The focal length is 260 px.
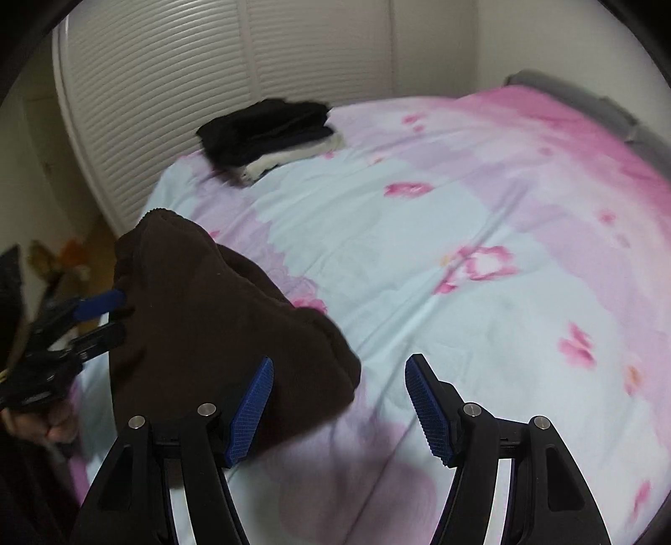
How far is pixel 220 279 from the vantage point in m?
0.182

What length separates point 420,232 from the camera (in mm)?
291

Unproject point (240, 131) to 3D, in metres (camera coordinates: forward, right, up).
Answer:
(0.412, -0.193, 0.309)

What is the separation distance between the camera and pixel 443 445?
6.3cm

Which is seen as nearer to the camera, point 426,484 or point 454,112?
point 426,484

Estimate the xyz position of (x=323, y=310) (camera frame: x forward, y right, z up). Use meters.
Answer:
(0.261, -0.015, -0.022)

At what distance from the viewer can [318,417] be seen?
14.9 centimetres

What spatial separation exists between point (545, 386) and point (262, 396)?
21.4cm

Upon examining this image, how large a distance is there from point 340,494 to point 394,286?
0.205 m

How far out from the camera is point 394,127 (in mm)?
552

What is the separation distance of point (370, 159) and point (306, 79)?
1.056 metres

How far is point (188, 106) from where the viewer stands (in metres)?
0.812

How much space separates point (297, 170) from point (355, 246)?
26.0cm

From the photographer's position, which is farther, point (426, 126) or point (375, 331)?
point (426, 126)

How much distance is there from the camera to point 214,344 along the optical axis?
147 mm

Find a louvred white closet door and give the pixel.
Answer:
(201, 67)

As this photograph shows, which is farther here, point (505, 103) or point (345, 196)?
point (505, 103)

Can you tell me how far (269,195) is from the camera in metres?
0.418
